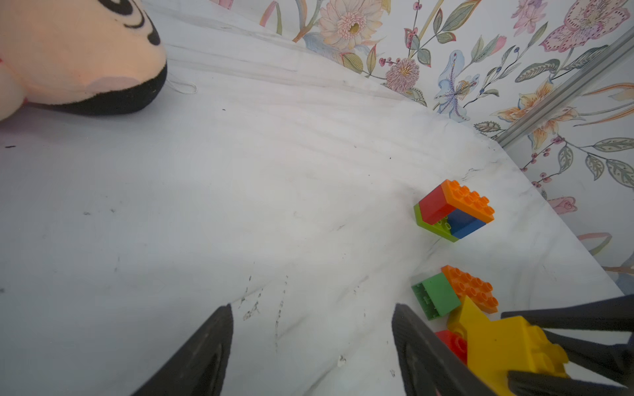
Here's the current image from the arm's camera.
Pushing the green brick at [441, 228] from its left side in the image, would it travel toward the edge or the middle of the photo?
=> the edge
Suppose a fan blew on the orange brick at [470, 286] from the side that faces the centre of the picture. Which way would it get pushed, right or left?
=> right
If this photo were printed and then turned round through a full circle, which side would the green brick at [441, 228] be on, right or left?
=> right
